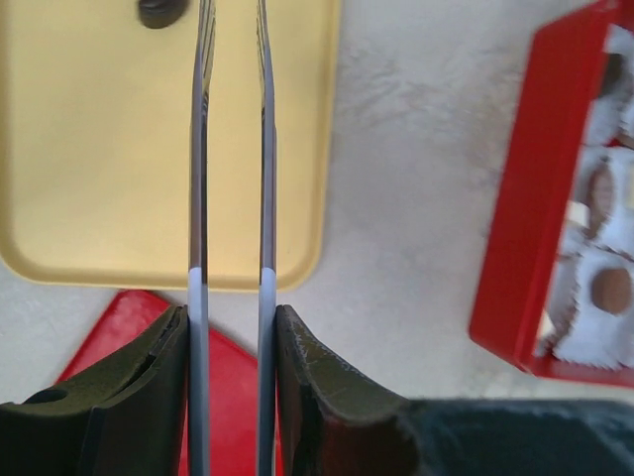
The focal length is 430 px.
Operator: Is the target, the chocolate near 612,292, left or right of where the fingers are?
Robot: right
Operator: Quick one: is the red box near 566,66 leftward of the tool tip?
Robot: No
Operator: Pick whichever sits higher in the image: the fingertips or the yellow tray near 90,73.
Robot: The yellow tray near 90,73 is higher in the image.
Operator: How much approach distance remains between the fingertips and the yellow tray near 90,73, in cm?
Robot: Approx. 19.1 cm.
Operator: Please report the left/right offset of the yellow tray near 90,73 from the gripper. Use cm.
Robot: Roughly 10.2 cm left.
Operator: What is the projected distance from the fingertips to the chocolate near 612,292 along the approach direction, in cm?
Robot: About 11.0 cm.
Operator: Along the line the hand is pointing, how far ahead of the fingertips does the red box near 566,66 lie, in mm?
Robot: The red box near 566,66: 187 mm.
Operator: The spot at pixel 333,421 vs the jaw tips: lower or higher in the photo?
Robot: In the photo, the spot at pixel 333,421 appears lower than the jaw tips.
